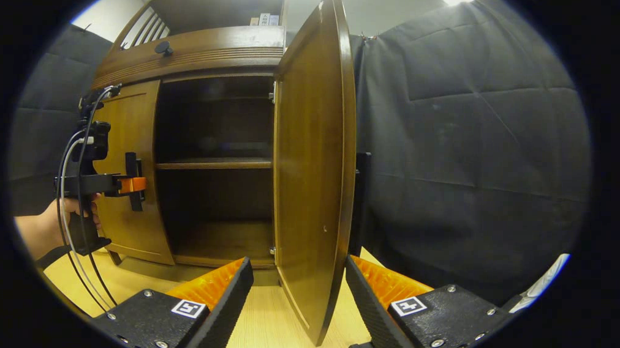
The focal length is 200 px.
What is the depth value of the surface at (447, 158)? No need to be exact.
Roughly 0.56m from the viewpoint.
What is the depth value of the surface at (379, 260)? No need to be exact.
Roughly 0.81m from the viewpoint.
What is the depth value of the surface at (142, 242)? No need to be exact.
Roughly 0.34m from the viewpoint.
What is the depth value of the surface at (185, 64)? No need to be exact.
Roughly 0.31m from the viewpoint.
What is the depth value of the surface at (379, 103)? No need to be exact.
Roughly 0.88m from the viewpoint.
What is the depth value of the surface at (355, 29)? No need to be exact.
Roughly 1.03m from the viewpoint.
